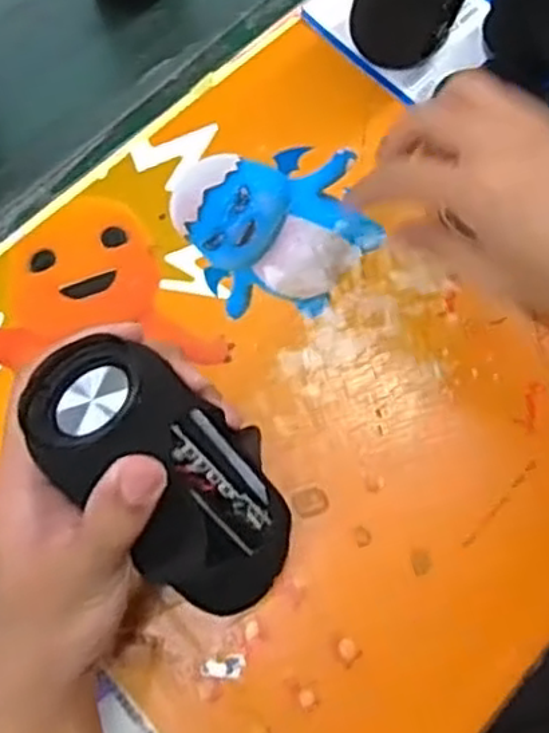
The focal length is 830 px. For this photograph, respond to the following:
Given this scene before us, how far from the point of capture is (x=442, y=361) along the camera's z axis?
0.499 metres

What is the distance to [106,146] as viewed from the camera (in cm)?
52.9

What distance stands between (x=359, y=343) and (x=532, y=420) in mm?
109

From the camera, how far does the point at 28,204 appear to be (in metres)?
0.517

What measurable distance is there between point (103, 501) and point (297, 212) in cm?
24.4

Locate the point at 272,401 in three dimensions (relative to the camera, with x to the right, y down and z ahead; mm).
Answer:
(-1, 17, 490)

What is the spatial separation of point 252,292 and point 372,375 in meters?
0.087

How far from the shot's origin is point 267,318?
50.3cm

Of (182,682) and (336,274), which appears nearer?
(182,682)

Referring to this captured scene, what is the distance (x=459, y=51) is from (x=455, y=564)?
33.2 centimetres

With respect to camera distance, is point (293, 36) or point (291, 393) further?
point (293, 36)

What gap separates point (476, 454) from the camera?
1.605ft

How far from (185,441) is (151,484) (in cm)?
3.5

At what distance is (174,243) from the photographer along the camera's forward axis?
20.14 inches

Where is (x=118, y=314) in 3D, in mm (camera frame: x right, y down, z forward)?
(-92, -34, 500)

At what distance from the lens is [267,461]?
0.483m

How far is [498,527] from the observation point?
18.97 inches

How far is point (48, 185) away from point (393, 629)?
0.327 metres

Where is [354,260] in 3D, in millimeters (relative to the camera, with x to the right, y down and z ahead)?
(49, -67, 510)

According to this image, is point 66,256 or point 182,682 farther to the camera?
point 66,256

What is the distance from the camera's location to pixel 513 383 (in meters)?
0.495
